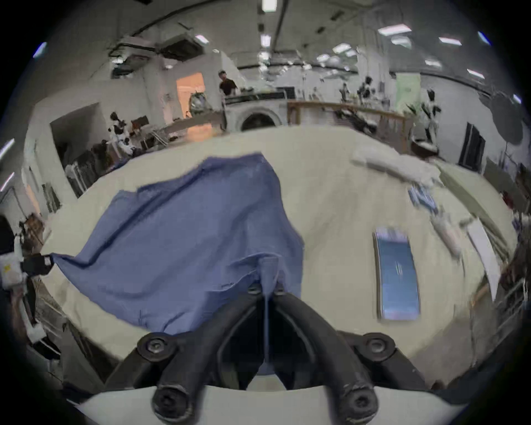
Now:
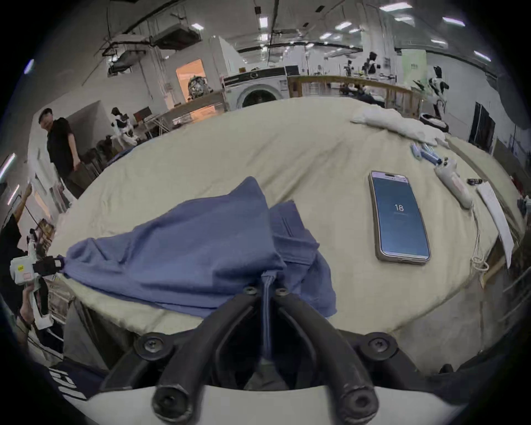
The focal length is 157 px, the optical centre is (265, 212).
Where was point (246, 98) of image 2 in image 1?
[245, 121]
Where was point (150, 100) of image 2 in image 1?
[148, 109]
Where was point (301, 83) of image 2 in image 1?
[299, 108]
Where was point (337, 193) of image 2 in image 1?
[344, 250]
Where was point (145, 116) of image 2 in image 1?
[142, 124]
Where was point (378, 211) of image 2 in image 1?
[379, 268]
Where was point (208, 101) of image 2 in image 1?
[207, 119]
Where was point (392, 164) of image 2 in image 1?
[391, 213]
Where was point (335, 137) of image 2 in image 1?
[340, 182]
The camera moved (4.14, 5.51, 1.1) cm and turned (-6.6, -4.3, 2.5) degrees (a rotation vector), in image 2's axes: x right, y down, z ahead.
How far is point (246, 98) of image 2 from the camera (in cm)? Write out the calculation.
Same point in image 1: (245, 121)
Lens distortion: too large to triangulate
Depth ≈ 125.7 cm
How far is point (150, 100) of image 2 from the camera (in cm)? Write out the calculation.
Same point in image 1: (148, 109)
Lens distortion: too large to triangulate
Depth ≈ 380.7 cm
